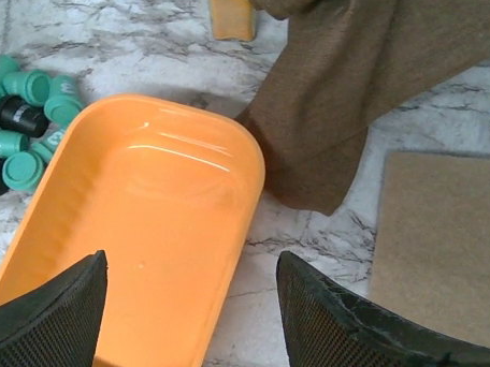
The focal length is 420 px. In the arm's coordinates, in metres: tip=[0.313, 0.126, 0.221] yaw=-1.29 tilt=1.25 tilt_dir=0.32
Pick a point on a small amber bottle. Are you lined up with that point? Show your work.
Small amber bottle: at (232, 13)
Going straight down, the gripper lands at: (218, 318)
Offset right in the picture ~ 0.018 m
Offset up in the picture ~ 0.274 m
Picture right, in the arm's axes = (cos(yaw), sin(yaw)) = (cos(-1.29), sin(-1.29)) = (0.277, -0.961)
Picture up, in the arm's axes = (-sin(yaw), cos(yaw)) = (0.961, 0.277)
Move = offset right * picture right + offset up * picture up = 0.018 * (0.277, -0.961) + 0.274 * (0.961, 0.277) = (0.268, 0.059) m
New position = tip + move = (0.313, 0.126) + (0.268, 0.059) = (0.581, 0.185) m
Length of the move = sqrt(0.268**2 + 0.059**2) = 0.274 m
Lined up (within 0.02 m)? 0.274 >= 0.02, so no
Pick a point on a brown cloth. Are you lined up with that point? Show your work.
Brown cloth: at (385, 25)
Going straight down, the gripper lands at: (218, 318)
Offset right in the picture ~ 0.123 m
Offset up in the picture ~ 0.187 m
Picture right, in the arm's axes = (cos(yaw), sin(yaw)) = (cos(-1.29), sin(-1.29)) = (0.277, -0.961)
Picture up, in the arm's axes = (-sin(yaw), cos(yaw)) = (0.961, 0.277)
Move = offset right * picture right + offset up * picture up = 0.123 * (0.277, -0.961) + 0.187 * (0.961, 0.277) = (0.214, -0.066) m
New position = tip + move = (0.313, 0.126) + (0.214, -0.066) = (0.527, 0.060) m
Length of the move = sqrt(0.214**2 + (-0.066)**2) = 0.224 m
Lined up (within 0.02 m)? 0.224 >= 0.02, so no
